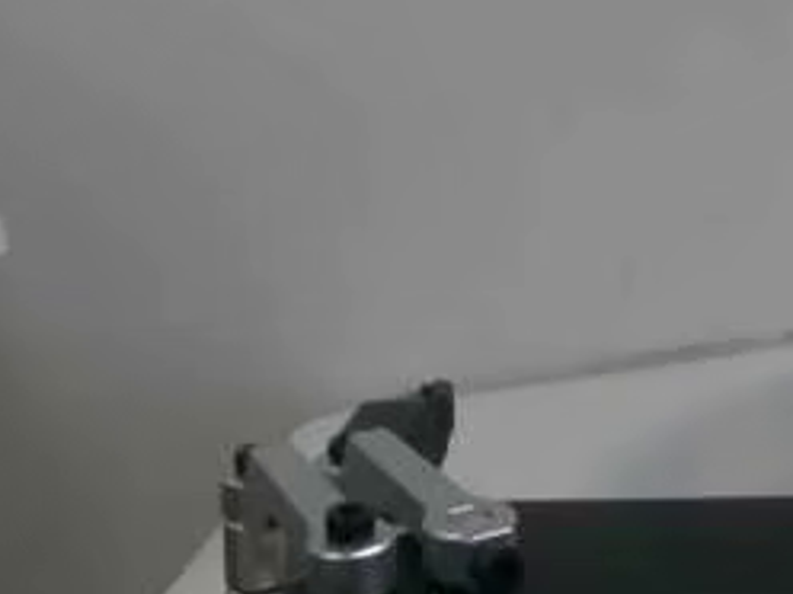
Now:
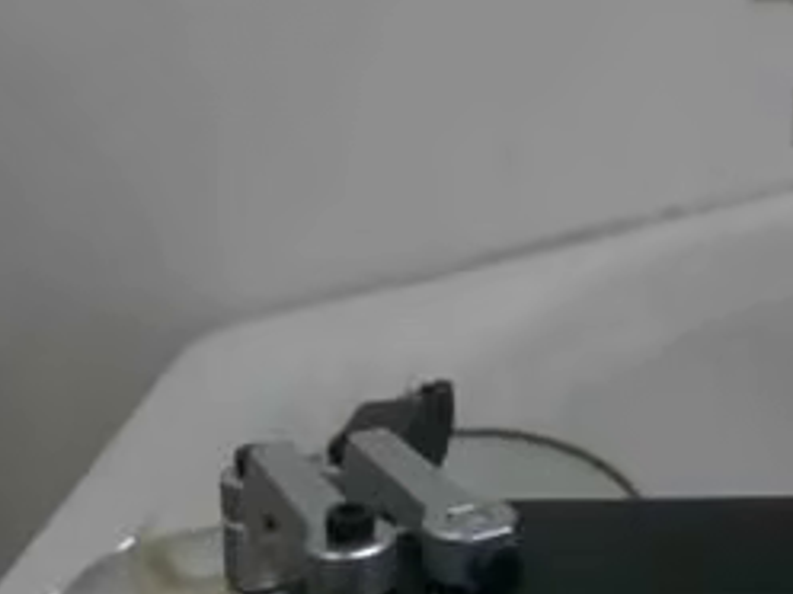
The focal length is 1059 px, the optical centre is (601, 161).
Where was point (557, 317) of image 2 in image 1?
[677, 440]
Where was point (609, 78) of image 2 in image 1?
[740, 193]
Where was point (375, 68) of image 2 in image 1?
[507, 169]
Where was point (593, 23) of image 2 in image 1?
[727, 138]
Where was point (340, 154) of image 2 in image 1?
[466, 252]
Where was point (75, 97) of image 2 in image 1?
[217, 179]
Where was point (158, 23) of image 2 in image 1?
[302, 113]
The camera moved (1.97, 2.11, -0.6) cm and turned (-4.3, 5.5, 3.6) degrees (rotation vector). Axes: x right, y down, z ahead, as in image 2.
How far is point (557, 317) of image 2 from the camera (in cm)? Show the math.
In image 1: (677, 440)
Lens distortion: small
With the camera's turn undone = (677, 440) rotated by (4.3, -5.5, -3.6) degrees = (589, 354)
Parallax in y = 354 − 317 = 37 px
Pixels from centre = 354 − 161 = 193 px
Depth = (focal length × move down − pixels from centre × move ahead) ÷ parallax = (1059 × 2.11 − 193 × (-0.6)) ÷ 37 = (2234.49 − (-115.8)) ÷ 37 = 2350.29 ÷ 37 = 63.5 cm
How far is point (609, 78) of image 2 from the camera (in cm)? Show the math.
In image 1: (740, 193)
Lens distortion: small
With the camera's turn undone = (740, 193) rotated by (4.3, -5.5, -3.6) degrees = (637, 108)
Parallax in y = 108 − 78 = 30 px
Pixels from centre = 108 − 161 = -53 px
Depth = (focal length × move down − pixels from centre × move ahead) ÷ parallax = (1059 × 2.11 − (-53) × (-0.6)) ÷ 30 = (2234.49 − 31.8) ÷ 30 = 2202.69 ÷ 30 = 73.4 cm
